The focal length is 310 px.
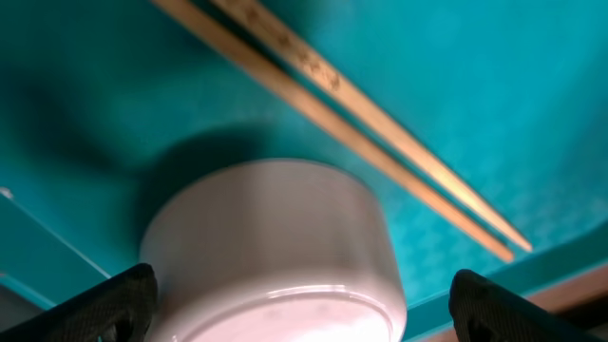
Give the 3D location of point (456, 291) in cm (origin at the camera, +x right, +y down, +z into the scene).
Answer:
(4.6, 3.6, 9.3)

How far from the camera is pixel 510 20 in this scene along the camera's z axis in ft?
0.362

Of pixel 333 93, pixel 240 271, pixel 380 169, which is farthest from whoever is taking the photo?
pixel 380 169

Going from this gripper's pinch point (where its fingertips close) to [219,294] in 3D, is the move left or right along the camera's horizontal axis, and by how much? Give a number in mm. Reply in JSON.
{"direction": "left", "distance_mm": 23}

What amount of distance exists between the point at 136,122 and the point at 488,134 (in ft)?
0.470

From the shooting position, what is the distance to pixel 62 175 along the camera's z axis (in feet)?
0.359

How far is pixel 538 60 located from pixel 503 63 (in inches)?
0.62

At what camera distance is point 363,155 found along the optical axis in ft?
0.416

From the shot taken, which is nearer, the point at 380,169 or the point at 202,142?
the point at 202,142

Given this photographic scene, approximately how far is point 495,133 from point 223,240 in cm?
12.4

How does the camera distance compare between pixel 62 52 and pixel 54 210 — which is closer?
pixel 62 52

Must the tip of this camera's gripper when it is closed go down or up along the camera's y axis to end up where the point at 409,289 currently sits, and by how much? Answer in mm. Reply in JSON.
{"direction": "down", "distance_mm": 40}

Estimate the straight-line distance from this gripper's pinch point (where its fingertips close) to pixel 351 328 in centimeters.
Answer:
2.3

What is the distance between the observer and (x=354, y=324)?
3.88 inches

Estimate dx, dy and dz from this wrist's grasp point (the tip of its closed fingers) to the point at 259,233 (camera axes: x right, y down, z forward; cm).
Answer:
(-1.3, -1.5, 0.1)

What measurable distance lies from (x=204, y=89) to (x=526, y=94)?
5.12 inches

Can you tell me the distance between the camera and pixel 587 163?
6.33 inches

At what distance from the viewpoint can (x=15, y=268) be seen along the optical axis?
0.376 feet

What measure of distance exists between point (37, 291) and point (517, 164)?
21.7 cm

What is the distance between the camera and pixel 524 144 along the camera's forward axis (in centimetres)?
14.4

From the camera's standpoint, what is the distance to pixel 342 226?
10.6 cm

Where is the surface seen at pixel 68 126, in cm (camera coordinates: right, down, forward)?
(-7.8, -1.5, 10.1)

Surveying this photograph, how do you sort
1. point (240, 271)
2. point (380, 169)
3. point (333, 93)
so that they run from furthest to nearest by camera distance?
point (380, 169), point (333, 93), point (240, 271)

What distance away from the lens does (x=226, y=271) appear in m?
0.089

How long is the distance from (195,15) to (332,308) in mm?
95

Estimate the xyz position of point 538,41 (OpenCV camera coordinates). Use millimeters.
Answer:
(89, -50, 117)

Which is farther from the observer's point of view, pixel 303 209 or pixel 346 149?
pixel 346 149
